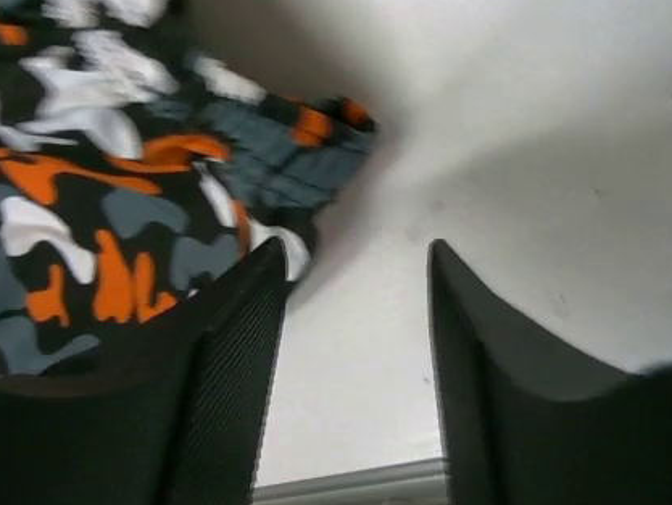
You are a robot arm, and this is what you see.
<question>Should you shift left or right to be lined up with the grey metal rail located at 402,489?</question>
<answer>right</answer>
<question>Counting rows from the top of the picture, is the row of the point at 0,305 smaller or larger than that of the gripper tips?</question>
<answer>larger</answer>
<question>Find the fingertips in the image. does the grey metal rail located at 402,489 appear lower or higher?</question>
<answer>lower</answer>
